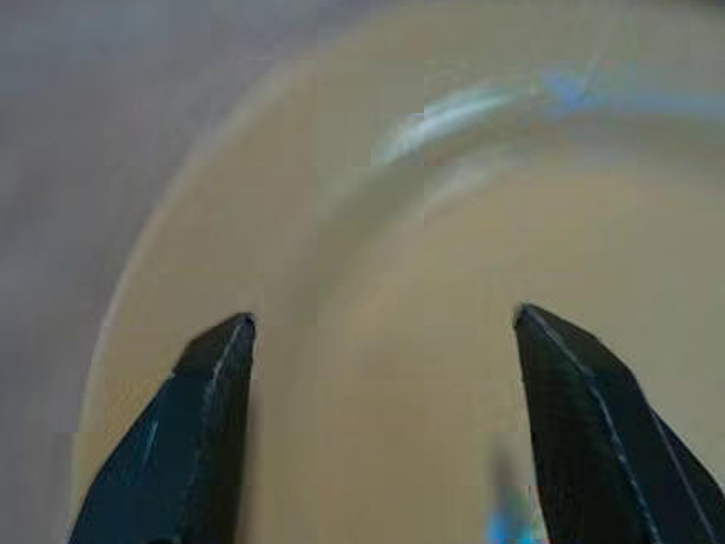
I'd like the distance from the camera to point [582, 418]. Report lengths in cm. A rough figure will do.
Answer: 9 centimetres
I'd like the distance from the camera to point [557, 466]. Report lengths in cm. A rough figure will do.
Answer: 9 centimetres
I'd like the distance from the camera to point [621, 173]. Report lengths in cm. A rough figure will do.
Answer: 18 centimetres
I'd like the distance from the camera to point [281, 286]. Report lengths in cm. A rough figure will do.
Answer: 14 centimetres
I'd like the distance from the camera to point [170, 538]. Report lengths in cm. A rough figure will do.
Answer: 7 centimetres
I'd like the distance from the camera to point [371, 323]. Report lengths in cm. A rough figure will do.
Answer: 14 centimetres
